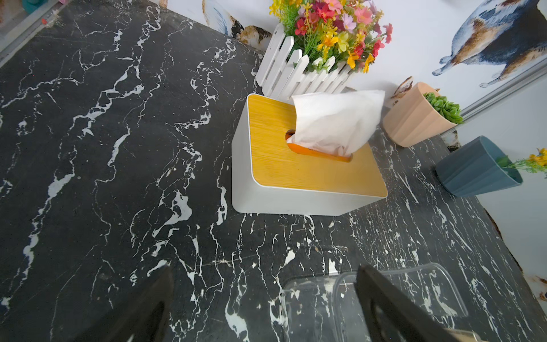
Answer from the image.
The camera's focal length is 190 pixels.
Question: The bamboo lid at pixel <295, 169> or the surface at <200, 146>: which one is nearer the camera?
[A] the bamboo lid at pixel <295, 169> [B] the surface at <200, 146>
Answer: A

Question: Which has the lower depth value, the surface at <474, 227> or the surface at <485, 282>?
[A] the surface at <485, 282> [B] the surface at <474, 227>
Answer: A

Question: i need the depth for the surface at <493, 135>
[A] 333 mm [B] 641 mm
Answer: B

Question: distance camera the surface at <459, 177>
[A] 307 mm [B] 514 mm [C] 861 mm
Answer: B

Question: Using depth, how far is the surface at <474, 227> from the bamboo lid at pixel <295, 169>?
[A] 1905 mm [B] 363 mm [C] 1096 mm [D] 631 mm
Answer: D

